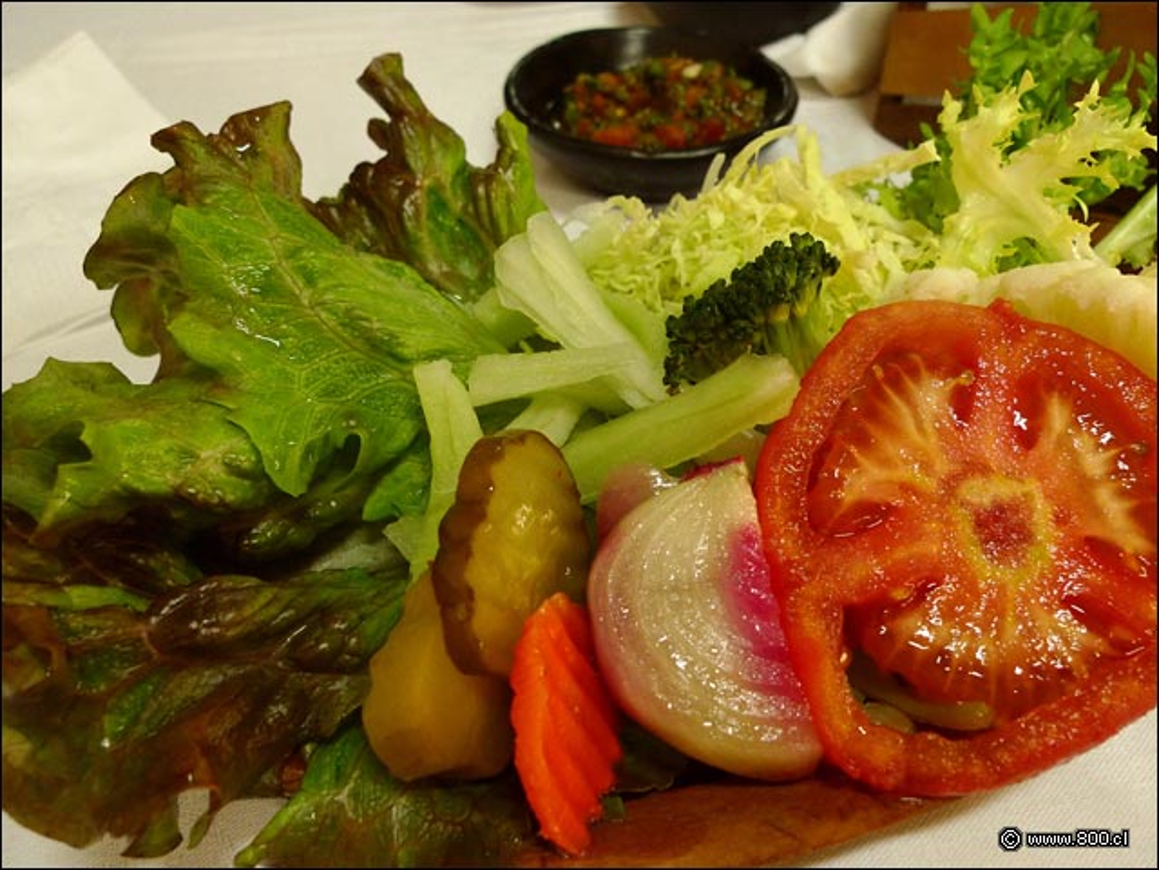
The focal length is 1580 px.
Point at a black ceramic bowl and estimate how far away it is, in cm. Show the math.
Location: (623, 53)
Edges: (507, 107), (794, 104)
Apparent span = sqrt((794 - 507)^2 + (107 - 104)^2) = 287 px
Actual span ≈ 9.2 cm
Distance = focal length * actual span / apparent span = 1580 * 9.2 / 287 = 50.6 cm
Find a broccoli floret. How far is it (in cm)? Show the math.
Location: (754, 312)
Edges: (665, 368), (839, 261)
Apparent span = sqrt((839 - 665)^2 + (368 - 261)^2) = 204 px
Actual span ≈ 3.8 cm
Distance = focal length * actual span / apparent span = 1580 * 3.8 / 204 = 29.4 cm
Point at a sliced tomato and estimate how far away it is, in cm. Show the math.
Location: (966, 541)
Edges: (948, 305), (987, 787)
Apparent span = sqrt((987 - 948)^2 + (787 - 305)^2) = 484 px
Actual span ≈ 7.9 cm
Distance = focal length * actual span / apparent span = 1580 * 7.9 / 484 = 25.8 cm
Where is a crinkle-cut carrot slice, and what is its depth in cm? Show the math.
Location: (562, 724)
Edges: (553, 595), (573, 854)
Apparent span = sqrt((573 - 553)^2 + (854 - 595)^2) = 260 px
Actual span ≈ 4.1 cm
Distance = focal length * actual span / apparent span = 1580 * 4.1 / 260 = 24.9 cm
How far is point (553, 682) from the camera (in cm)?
24.9
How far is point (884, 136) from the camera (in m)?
0.534
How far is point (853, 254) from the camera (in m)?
0.332
